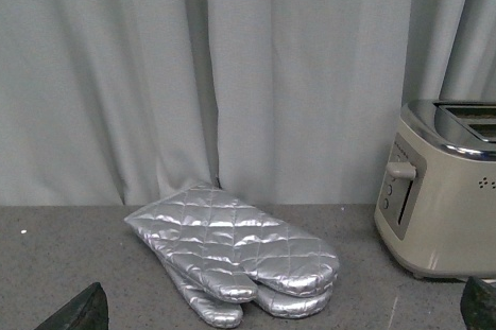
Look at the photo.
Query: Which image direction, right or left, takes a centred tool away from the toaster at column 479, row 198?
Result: Left.
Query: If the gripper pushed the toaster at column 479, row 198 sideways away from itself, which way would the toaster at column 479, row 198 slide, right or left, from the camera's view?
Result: Right.
